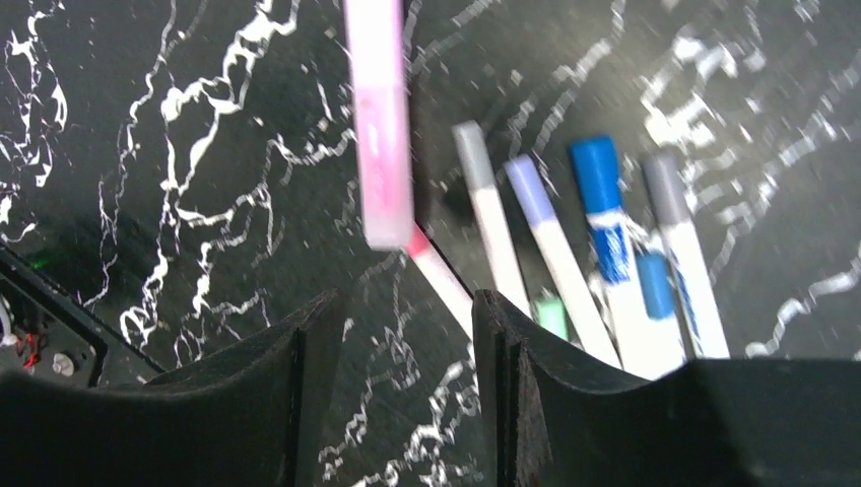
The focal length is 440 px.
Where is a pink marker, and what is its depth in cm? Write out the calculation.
Pixel: (393, 159)
Edges: (355, 126), (407, 121)
Apparent span = sqrt((407 - 355)**2 + (126 - 121)**2) = 52 px
Actual span ~ 2.3 cm
Depth = focal length * actual span / apparent span = 440 * 2.3 / 52 = 19.5 cm
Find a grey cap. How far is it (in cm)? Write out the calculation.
Pixel: (467, 132)
Edges: (465, 122), (482, 188)
Apparent span = sqrt((482 - 465)**2 + (188 - 122)**2) = 68 px
Actual span ~ 3.1 cm
Depth = focal length * actual span / apparent span = 440 * 3.1 / 68 = 20.1 cm
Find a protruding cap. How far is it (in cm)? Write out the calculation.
Pixel: (593, 152)
Edges: (589, 139), (607, 210)
Apparent span = sqrt((607 - 589)**2 + (210 - 139)**2) = 73 px
Actual span ~ 3.0 cm
Depth = focal length * actual span / apparent span = 440 * 3.0 / 73 = 18.1 cm
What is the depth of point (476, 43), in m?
0.190
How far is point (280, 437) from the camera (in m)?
0.085
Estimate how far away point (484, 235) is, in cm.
20.9
